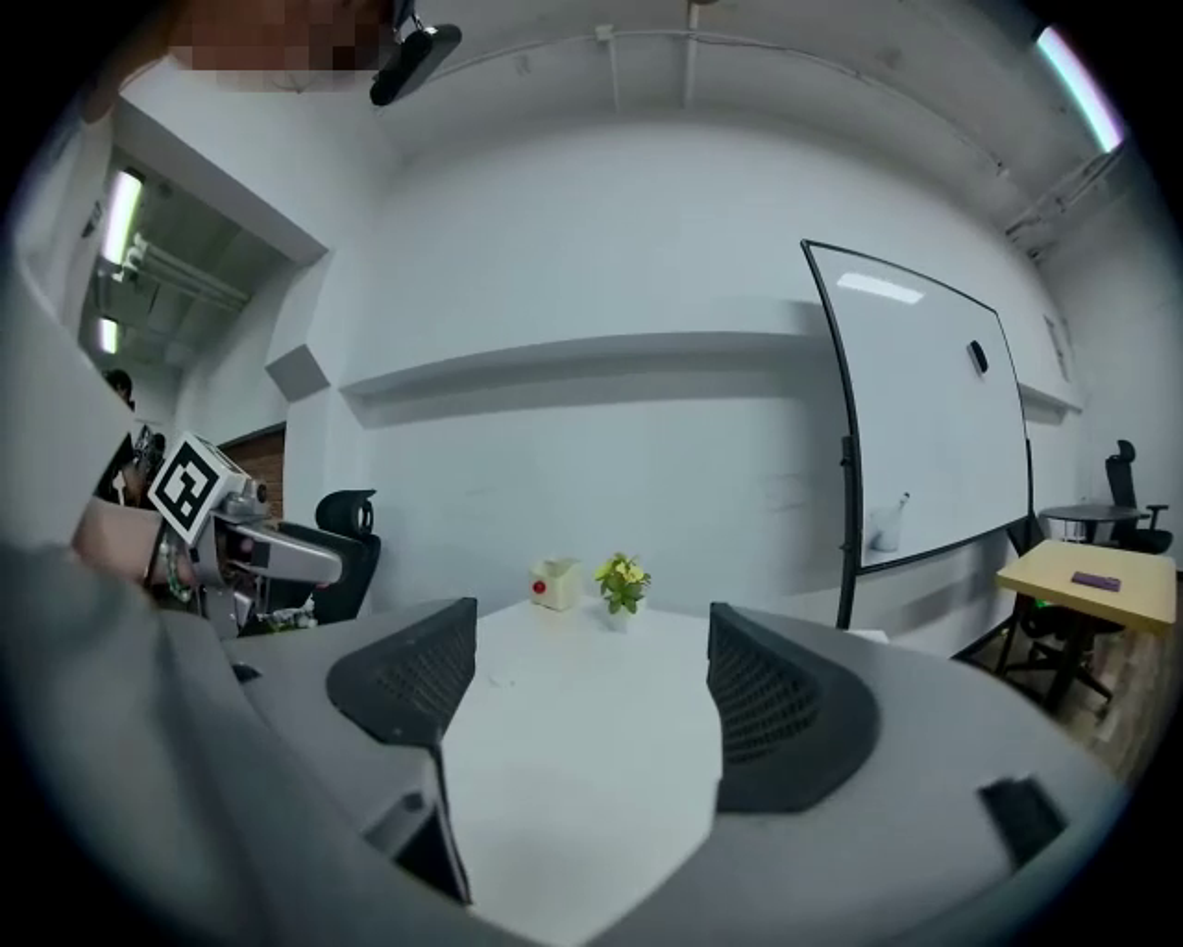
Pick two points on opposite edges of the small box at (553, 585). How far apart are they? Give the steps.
True size ≈ 13.0 cm
Edges: (531, 585), (581, 585)
Apparent size = 581 - 531 = 50 px
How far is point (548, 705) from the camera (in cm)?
30.6
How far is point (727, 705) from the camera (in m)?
0.06
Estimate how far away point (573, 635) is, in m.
0.51
